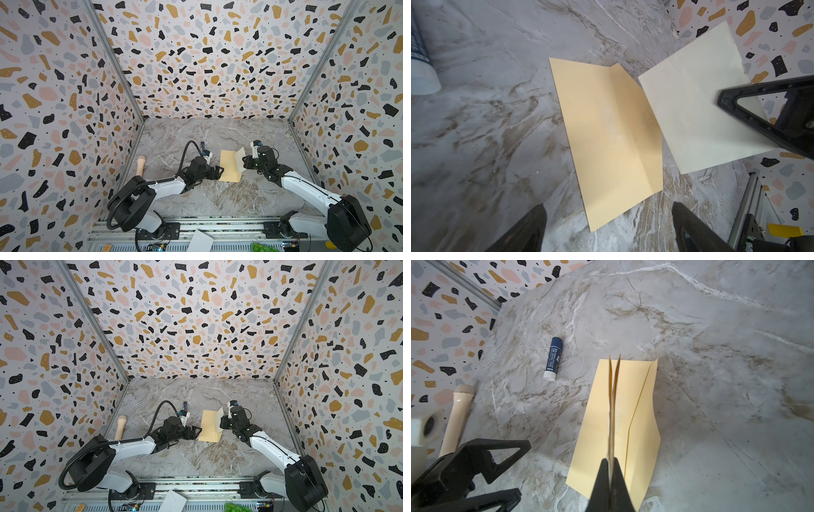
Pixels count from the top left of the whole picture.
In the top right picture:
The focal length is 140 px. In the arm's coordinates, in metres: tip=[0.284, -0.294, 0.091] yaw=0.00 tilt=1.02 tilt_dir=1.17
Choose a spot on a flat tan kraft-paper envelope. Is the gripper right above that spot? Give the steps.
Flat tan kraft-paper envelope: pixel (602, 134)
Going straight down, the gripper lands at: (570, 210)
Error right in the picture ≈ 0.037 m
Error up in the picture ≈ 0.091 m
Picture right, in the arm's axes = (cos(yaw), sin(yaw)) = (cos(0.00), sin(0.00)) = (1.000, 0.000)
Picture up, in the arm's axes = (-sin(yaw), cos(yaw)) = (0.000, 1.000)
Move = error right × picture right + error up × picture up = 0.037 × (1.000, 0.000) + 0.091 × (0.000, 1.000) = (0.037, 0.091) m
New position = tip + move = (0.284, -0.294) + (0.037, 0.091) = (0.321, -0.203) m
Distance to move = √(0.037² + 0.091²) = 0.098 m
Lined up (within 0.02 m)? 0.098 ≥ 0.02, so no
